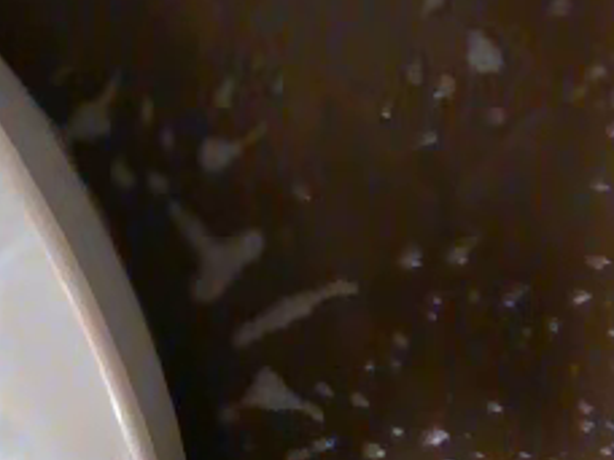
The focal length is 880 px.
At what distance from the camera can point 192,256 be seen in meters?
0.087

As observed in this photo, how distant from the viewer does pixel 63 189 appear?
0.085 metres

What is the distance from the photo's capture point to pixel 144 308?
90 mm

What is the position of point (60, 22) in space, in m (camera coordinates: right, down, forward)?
(-0.024, -0.020, 0.084)

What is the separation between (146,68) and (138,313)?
0.082 ft

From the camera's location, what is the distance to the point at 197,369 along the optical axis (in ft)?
0.298

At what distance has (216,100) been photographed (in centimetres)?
8.2

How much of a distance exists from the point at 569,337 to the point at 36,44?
0.057 meters

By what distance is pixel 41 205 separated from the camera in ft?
0.277

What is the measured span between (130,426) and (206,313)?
1.4 cm

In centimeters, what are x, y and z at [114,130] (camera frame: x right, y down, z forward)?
(-1.9, -1.0, 8.6)

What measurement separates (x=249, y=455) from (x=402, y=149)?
0.037 m

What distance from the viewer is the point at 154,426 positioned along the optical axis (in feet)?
0.292

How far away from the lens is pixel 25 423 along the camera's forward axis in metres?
0.091

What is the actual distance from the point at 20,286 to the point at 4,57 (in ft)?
0.077

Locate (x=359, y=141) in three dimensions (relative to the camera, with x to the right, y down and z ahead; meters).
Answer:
(0.004, -0.008, 0.080)

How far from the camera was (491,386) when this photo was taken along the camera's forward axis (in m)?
0.083
